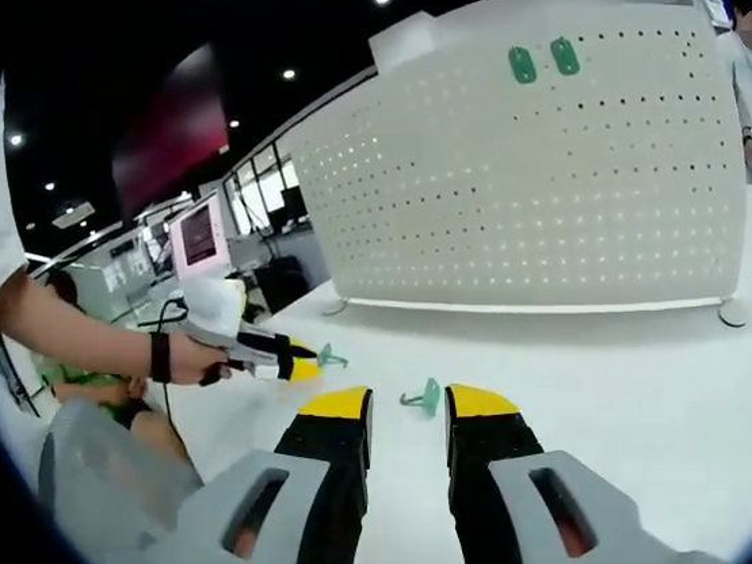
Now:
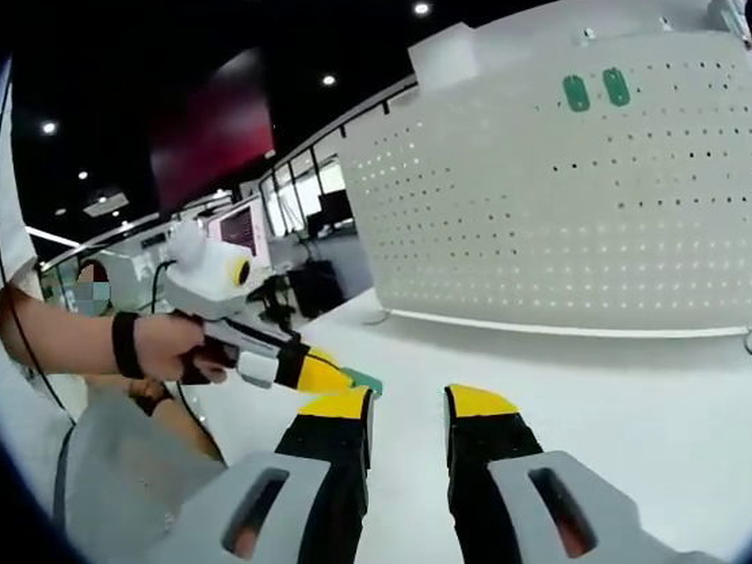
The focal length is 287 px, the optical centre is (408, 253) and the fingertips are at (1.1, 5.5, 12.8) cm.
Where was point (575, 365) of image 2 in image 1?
[539, 343]
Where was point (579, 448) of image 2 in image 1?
[559, 433]
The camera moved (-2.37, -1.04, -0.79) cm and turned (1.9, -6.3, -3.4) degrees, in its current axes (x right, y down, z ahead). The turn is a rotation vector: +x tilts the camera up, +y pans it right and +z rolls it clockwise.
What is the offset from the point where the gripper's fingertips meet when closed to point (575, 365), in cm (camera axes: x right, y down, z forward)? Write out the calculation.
Same point in image 1: (539, 343)
Lens distortion: too large to triangulate
Estimated depth ≈ 29.3 cm
Right of the camera ≈ 20.7 cm
Down from the camera ≈ 13.8 cm
Offset = (right, down, depth) - fingertips = (20.7, 13.8, 29.3) - (1.1, 5.5, 12.8) = (19.6, 8.3, 16.5) cm
Would the fingertips close on that exact spot? no
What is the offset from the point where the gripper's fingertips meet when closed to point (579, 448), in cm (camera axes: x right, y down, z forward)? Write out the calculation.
Same point in image 1: (559, 433)
Lens distortion: too large to triangulate
Estimated depth ≈ 18.1 cm
Right of the camera ≈ 15.5 cm
Down from the camera ≈ 17.6 cm
Offset = (right, down, depth) - fingertips = (15.5, 17.6, 18.1) - (1.1, 5.5, 12.8) = (14.4, 12.1, 5.3) cm
Would the fingertips close on that exact spot? no
